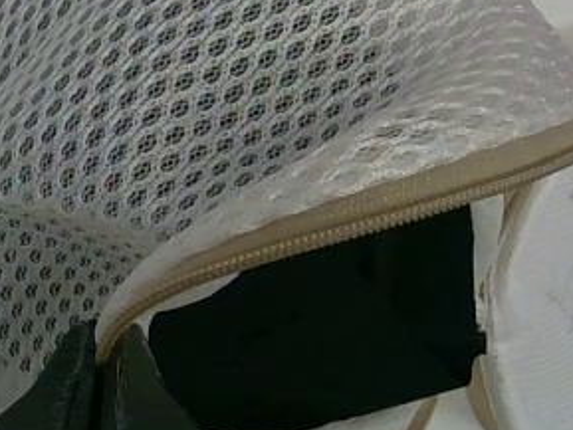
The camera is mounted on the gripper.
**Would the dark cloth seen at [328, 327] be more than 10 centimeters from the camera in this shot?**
yes

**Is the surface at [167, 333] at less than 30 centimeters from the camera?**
yes

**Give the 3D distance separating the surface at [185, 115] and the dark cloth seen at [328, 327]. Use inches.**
3.7 inches

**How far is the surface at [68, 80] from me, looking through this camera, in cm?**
14.8 centimeters

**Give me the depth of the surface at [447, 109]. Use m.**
0.130 meters

